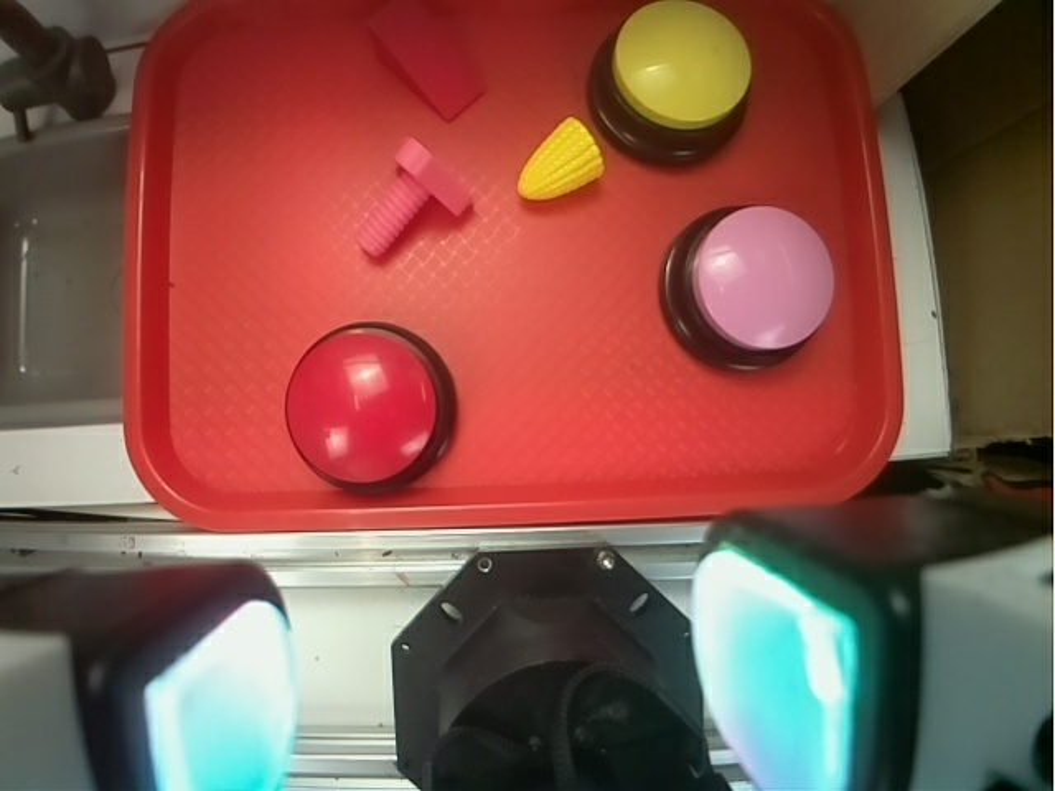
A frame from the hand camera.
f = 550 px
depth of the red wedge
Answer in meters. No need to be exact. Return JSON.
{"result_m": 0.29}

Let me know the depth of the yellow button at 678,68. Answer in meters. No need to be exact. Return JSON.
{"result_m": 0.26}

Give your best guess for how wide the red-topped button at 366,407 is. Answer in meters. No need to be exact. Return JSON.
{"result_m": 0.08}

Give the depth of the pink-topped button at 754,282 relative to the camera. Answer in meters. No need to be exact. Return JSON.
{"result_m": 0.26}

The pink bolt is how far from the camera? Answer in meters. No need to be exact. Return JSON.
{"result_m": 0.27}

